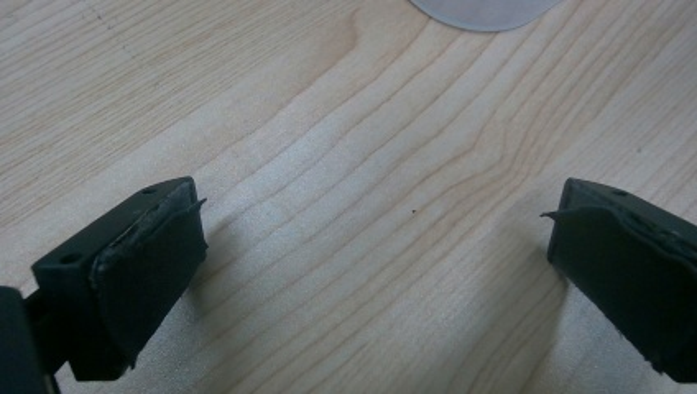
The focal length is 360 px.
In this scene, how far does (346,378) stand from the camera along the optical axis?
84mm

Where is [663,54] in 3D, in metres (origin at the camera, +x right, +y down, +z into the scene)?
(0.109, -0.049, 0.123)

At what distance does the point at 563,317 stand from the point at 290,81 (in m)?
0.105

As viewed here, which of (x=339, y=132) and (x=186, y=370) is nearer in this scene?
(x=186, y=370)

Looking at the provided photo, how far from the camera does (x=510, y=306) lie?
9.1 cm

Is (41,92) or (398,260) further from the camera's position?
(41,92)

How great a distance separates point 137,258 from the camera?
0.203ft

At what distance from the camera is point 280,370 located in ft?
0.279

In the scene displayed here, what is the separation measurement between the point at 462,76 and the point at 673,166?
2.68 inches

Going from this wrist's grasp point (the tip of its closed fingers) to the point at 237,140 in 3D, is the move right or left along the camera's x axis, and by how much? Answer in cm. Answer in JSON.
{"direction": "left", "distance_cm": 3.9}

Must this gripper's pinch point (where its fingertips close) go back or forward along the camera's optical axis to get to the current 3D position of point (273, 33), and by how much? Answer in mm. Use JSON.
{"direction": "forward", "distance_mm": 18}

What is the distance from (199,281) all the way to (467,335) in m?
0.070

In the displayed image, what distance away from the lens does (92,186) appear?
0.340 ft

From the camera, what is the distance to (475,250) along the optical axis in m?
0.096

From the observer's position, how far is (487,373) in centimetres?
8.5

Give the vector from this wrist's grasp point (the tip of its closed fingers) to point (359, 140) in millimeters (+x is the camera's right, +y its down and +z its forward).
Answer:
(-1, -13, 2)

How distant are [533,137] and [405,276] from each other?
0.197 ft

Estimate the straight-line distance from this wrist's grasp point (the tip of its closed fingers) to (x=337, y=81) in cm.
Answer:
3.6

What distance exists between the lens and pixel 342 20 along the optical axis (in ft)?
0.422

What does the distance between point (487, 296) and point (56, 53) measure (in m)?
0.159

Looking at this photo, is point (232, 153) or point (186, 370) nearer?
point (186, 370)

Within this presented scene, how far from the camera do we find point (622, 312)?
6.8 cm

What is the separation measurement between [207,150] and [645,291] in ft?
0.361

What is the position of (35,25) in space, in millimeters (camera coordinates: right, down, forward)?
(-113, -62, 127)

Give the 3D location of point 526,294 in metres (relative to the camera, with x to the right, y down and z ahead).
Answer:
(0.046, 0.025, 0.092)
